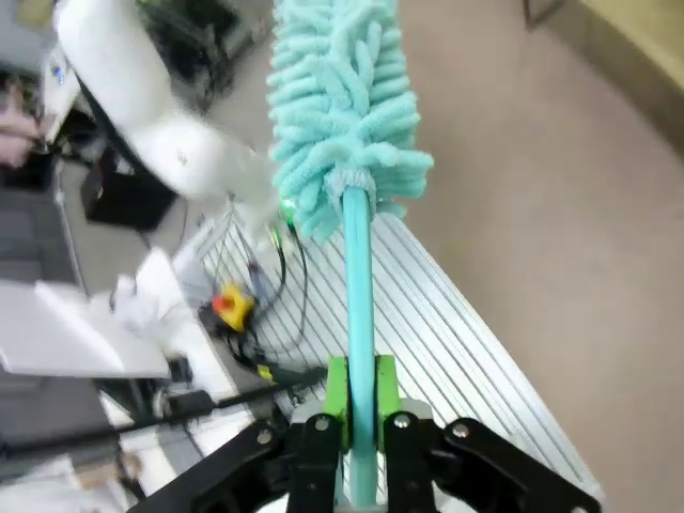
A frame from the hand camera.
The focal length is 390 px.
farther from camera: the duster at (344, 119) than the point at (589, 100)? Answer yes or no.
Answer:
no
Tell me the distance from the viewpoint to the point at (519, 420). Answer in centimeters. Digits only.
Answer:
52.6
The point at (192, 72) and the point at (605, 492): which one is nearer to the camera?
Answer:
point at (605, 492)
the depth at the point at (550, 151) in centimeters? Digits only.
Answer:
50.1
Along the viewing direction, how far away is the point at (560, 451) in centimeters? Digits only.
Answer:
48.4
how about the point at (622, 323), is it farther than 30 centimeters from the camera
Answer yes or no.
Answer:
yes
